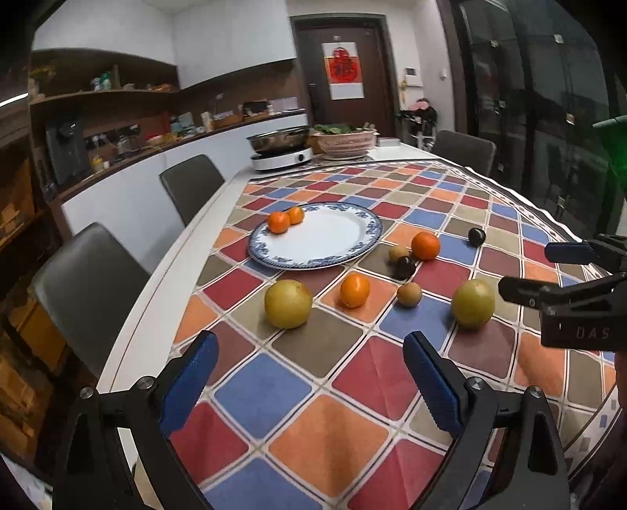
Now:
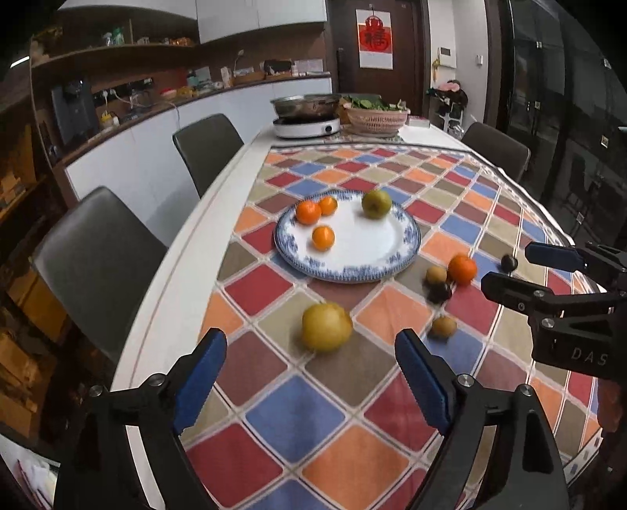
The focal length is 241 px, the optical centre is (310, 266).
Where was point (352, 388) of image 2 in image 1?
[319, 360]
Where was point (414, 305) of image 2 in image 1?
[379, 283]
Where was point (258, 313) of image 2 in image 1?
[232, 307]
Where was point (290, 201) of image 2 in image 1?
[264, 218]
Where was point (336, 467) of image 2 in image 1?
[305, 442]
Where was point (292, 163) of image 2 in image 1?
[267, 191]
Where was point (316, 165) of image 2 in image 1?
[289, 189]
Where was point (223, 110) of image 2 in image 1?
[204, 151]
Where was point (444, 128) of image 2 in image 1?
[418, 146]
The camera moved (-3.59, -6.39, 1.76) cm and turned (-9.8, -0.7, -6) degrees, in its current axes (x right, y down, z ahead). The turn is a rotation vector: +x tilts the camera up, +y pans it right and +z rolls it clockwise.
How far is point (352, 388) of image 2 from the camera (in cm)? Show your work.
Match in image 1: (319, 360)
Lens distortion: too large to triangulate
Depth ≈ 20.0 cm
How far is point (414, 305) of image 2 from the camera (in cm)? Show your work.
Match in image 1: (379, 283)
Lens distortion: too large to triangulate
Depth ≈ 25.8 cm
